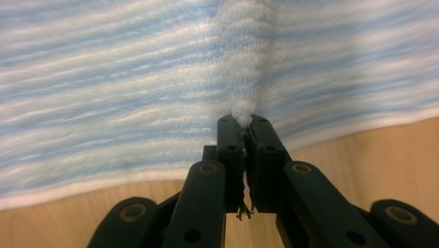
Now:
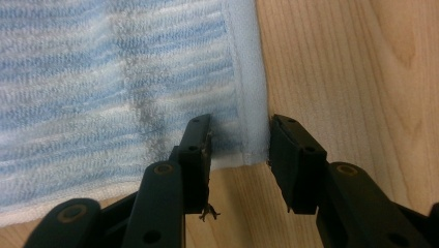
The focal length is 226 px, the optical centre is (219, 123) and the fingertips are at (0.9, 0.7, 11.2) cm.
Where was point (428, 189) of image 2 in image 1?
[372, 191]
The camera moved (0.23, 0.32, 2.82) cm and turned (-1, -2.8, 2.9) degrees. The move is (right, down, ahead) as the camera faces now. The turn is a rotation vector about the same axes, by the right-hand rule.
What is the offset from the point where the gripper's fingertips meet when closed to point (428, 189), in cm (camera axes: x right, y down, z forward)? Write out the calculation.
In image 1: (372, 191)
Lens distortion: small
Corrected for the turn = (372, 191) rotated by (1, 2.8, -2.9) degrees = (391, 181)
Parallax in x = 391 - 428 = -37 px
Pixels from centre = 391 - 219 = 172 px
Depth = (focal length × move right - pixels from centre × move ahead) / parallax = (226 × 0.23 - 172 × 2.82) / (-37) = (51.98 - 485.04) / (-37) = -433.06 / (-37) = 11.7 cm
Right of the camera = (x - centre x) × depth / focal length = (428 - 219) × 11.7 / 226 = 10.8 cm
Down from the camera = (y - centre y) × depth / focal length = (189 - 123) × 11.7 / 226 = 3.4 cm
From the fingertips = (right, down, depth) - fingertips = (10.8, 3.4, 11.7) - (0.9, 0.7, 11.2) = (9.9, 2.7, 0.5) cm
Between the fingers? no
